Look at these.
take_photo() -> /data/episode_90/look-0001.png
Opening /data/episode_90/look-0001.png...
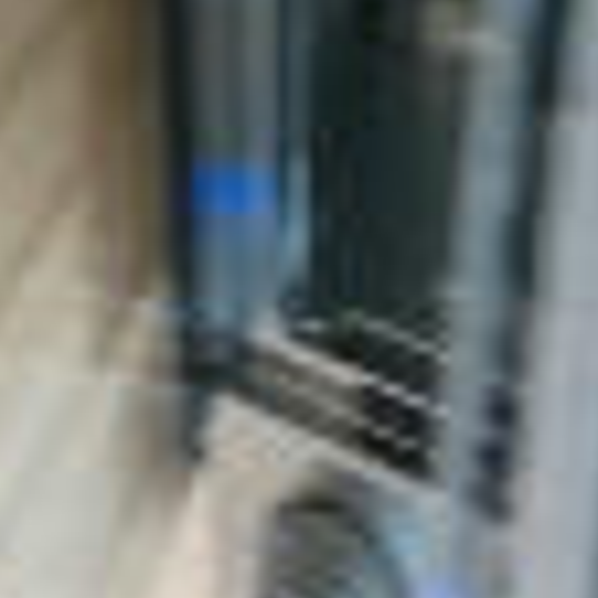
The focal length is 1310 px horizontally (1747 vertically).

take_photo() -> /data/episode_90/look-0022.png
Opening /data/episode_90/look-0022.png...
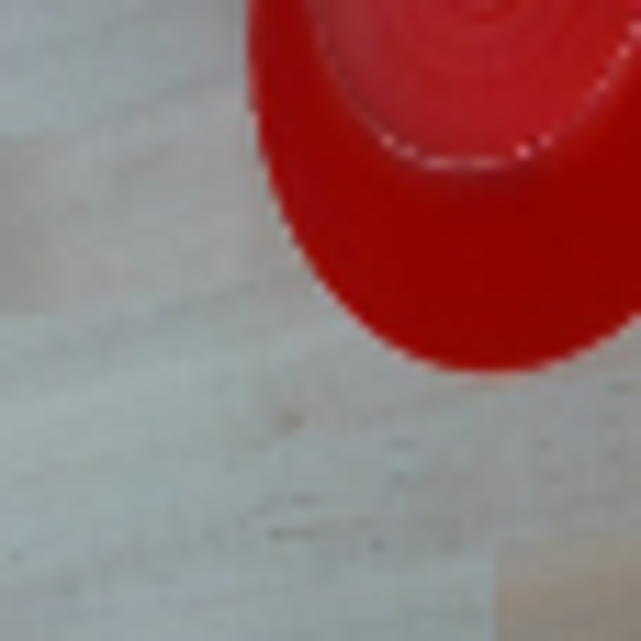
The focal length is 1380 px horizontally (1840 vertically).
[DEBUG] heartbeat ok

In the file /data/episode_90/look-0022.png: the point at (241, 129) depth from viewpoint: 35 cm.
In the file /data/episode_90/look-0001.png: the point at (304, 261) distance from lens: 30 cm.
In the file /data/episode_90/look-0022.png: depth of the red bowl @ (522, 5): 35 cm.
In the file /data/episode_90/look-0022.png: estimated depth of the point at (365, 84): 35 cm.
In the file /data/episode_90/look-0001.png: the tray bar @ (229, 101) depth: 27 cm.
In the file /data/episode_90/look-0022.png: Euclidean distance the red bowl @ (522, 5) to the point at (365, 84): 4 cm.
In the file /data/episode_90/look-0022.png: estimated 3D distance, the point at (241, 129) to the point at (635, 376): 12 cm.
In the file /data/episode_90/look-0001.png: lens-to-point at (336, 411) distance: 29 cm.
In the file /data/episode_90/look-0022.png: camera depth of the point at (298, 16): 34 cm.
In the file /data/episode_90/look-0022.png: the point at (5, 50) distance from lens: 33 cm.
